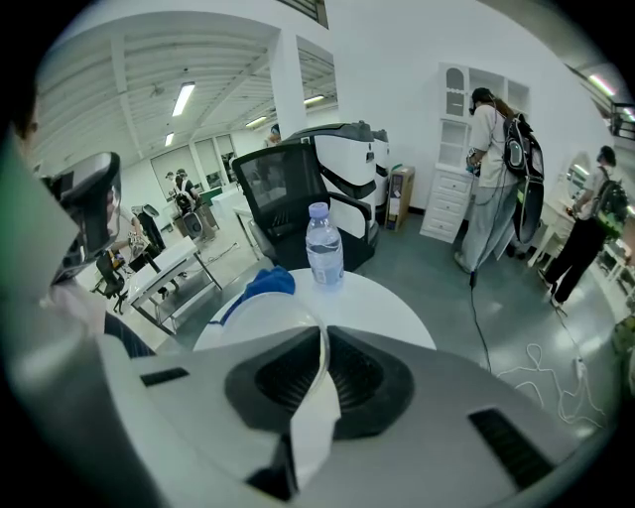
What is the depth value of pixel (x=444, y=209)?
121.5 centimeters

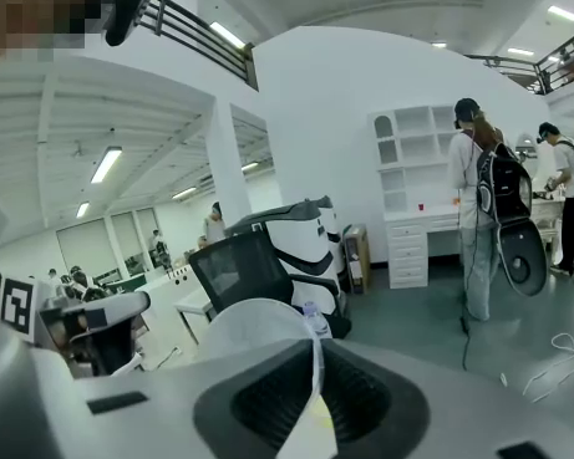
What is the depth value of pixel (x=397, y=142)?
165.7 centimeters

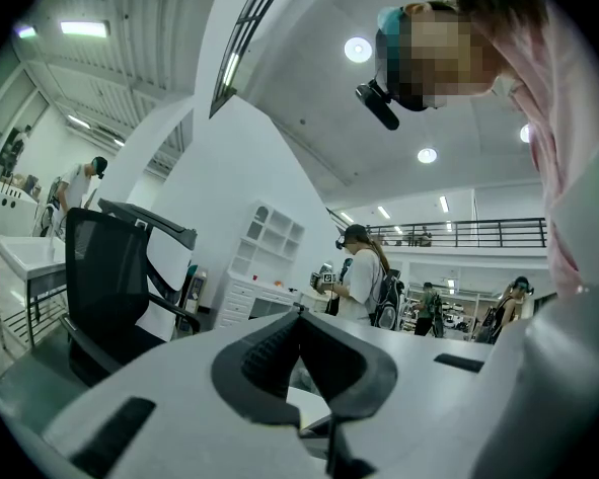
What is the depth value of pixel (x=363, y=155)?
506.3 centimeters

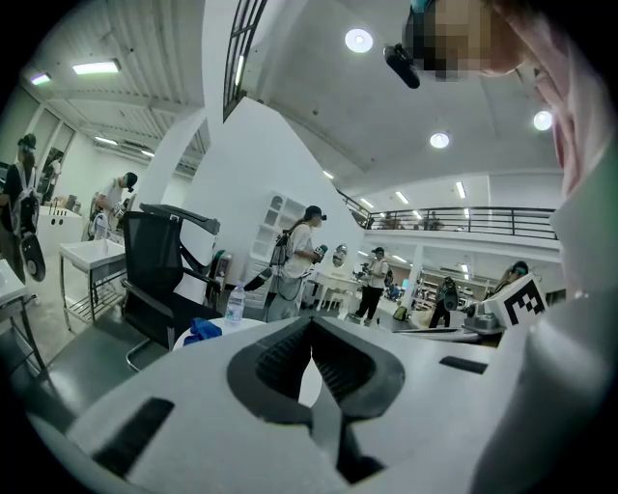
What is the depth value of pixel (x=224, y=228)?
219.6 centimeters

